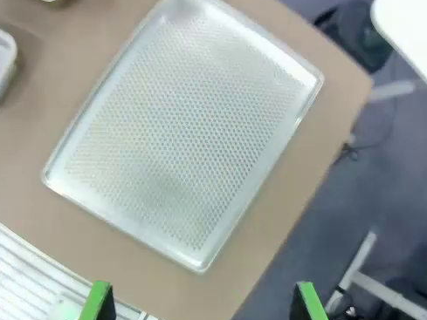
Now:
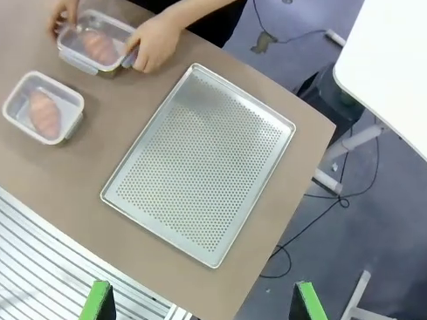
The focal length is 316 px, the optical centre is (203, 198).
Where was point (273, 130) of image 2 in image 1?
[292, 80]
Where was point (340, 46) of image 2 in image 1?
out of view
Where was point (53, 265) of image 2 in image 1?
[6, 252]
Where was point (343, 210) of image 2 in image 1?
[352, 164]
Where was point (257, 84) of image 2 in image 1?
[270, 13]
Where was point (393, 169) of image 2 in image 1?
[409, 122]
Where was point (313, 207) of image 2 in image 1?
hidden
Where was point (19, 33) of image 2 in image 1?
out of view
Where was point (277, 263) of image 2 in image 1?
hidden
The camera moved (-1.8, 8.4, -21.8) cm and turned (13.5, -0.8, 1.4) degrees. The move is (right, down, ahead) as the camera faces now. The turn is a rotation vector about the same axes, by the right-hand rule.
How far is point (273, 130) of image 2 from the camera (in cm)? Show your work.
Match in image 1: (292, 80)
Lens distortion: too large to triangulate
Depth by eye ≈ 75.8 cm
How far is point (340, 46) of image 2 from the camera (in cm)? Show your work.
Match in image 1: out of view, so can't triangulate
Depth by eye ≈ 189.1 cm
